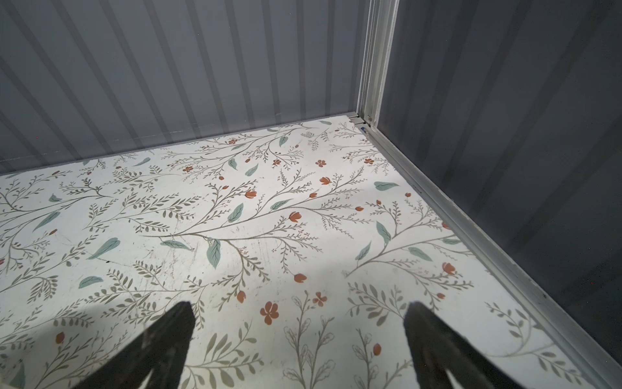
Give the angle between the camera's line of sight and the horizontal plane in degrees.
44 deg
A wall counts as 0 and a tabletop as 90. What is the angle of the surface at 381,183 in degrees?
90 deg
